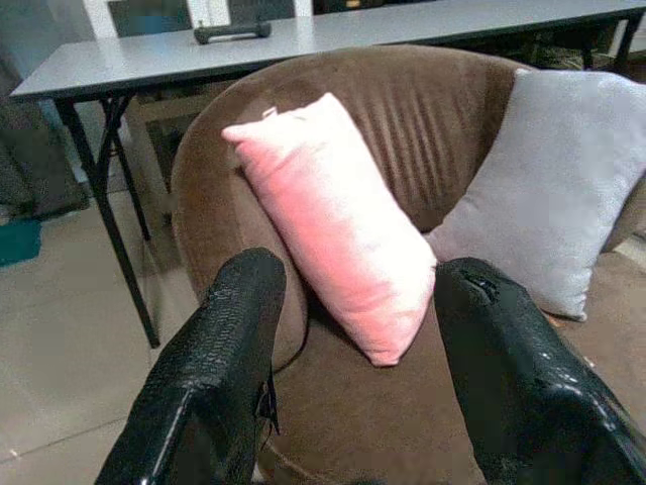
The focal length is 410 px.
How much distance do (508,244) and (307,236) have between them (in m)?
0.348

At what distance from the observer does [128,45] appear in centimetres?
114.7

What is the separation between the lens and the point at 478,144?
0.885 m

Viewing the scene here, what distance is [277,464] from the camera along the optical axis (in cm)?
55.9

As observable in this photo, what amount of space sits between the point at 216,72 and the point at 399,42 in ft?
1.431

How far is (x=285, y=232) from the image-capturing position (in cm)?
61.2

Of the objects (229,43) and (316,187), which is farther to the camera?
(229,43)

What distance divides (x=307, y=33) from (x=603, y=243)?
915mm

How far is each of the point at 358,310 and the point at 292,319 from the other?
0.338 ft

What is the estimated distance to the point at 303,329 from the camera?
663mm

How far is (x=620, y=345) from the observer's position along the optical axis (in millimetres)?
630

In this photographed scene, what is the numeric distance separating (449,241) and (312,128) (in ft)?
1.060

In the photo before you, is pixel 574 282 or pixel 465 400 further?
pixel 574 282

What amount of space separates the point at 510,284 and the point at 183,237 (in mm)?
555

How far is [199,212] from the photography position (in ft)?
1.935

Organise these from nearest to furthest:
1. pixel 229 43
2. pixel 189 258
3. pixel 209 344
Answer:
pixel 209 344, pixel 189 258, pixel 229 43

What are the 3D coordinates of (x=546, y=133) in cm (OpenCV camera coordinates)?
(38.2, -18.7, 71.5)

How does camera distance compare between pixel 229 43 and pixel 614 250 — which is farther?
pixel 229 43

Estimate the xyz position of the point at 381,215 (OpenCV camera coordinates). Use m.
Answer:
(0.086, -0.041, 0.656)

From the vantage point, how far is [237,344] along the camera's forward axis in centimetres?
6.5

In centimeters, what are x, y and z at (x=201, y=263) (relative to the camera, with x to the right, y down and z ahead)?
(-17.2, 2.9, 56.9)

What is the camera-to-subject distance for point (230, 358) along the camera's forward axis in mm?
63

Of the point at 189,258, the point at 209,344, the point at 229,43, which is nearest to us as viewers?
the point at 209,344
